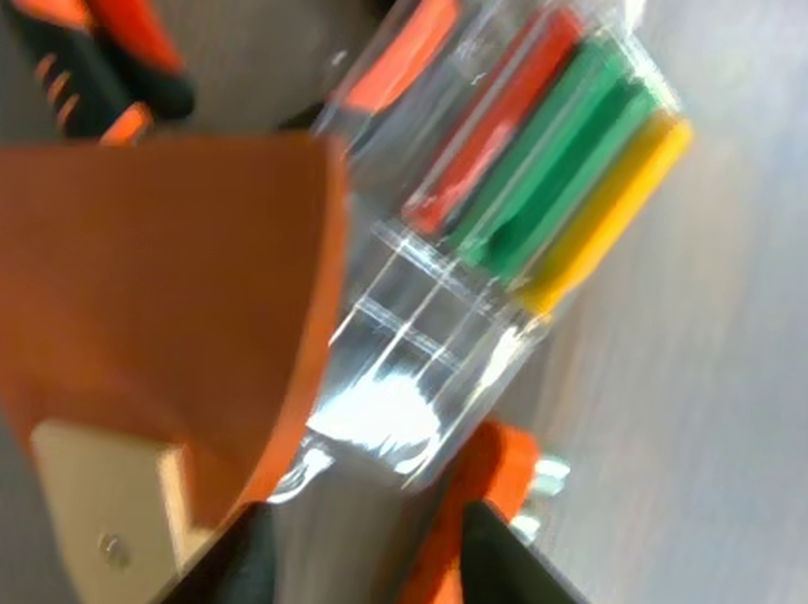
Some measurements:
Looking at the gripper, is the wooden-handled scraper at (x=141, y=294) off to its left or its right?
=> left
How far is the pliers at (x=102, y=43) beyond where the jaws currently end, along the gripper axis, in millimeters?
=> 64 mm ahead.
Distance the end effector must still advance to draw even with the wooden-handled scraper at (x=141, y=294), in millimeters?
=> I'd say 27 mm.
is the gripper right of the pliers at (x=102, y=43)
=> yep
